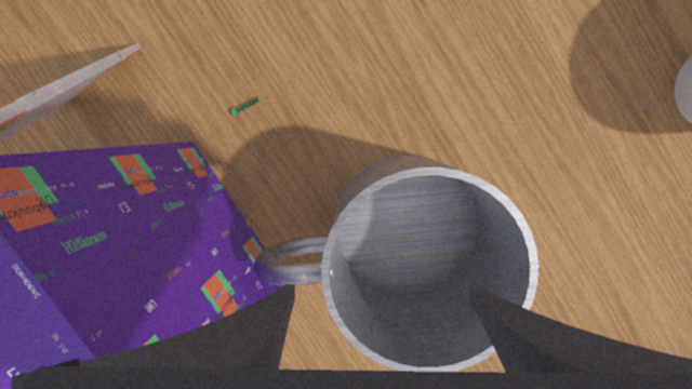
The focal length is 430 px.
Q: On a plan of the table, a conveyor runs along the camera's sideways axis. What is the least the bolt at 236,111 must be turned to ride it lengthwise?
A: About 26°.
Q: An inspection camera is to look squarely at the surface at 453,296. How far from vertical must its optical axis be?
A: About 90°.
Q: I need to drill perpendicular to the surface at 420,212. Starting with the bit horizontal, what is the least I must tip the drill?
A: About 90°.
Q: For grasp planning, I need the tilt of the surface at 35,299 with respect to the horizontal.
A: About 0°.
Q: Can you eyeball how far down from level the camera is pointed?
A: About 81°.
